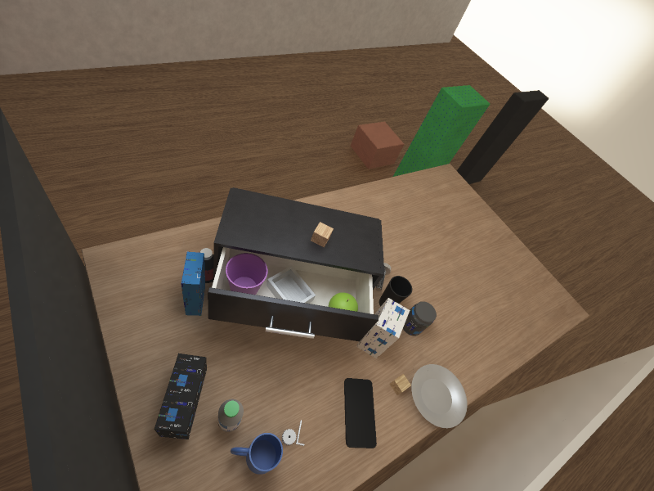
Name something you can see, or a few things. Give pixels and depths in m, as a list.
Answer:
- box (194, 283): 0.803 m
- mug (262, 453): 0.789 m

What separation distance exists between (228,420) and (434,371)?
58.0cm

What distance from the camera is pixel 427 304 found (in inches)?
40.22

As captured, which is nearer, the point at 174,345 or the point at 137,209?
the point at 174,345

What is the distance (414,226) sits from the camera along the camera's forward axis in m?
1.350

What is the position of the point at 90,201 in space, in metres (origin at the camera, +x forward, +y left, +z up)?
(2.043, 1.375, 0.254)

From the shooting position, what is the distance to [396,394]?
95.0 centimetres

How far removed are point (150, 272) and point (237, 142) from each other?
1896 mm

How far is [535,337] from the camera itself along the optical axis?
118.7 centimetres

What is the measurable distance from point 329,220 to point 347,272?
0.148 metres

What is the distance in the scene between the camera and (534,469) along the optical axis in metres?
0.814

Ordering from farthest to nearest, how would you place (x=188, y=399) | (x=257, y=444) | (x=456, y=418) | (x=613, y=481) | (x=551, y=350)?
(x=551, y=350)
(x=613, y=481)
(x=456, y=418)
(x=257, y=444)
(x=188, y=399)

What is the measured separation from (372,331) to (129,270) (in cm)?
67.5

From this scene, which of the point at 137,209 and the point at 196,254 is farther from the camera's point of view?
the point at 137,209

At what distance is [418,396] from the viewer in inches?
37.45

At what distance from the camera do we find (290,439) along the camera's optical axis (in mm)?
808

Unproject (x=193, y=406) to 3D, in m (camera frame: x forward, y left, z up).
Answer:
(0.731, 0.278, -0.334)

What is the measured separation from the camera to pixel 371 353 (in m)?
0.988
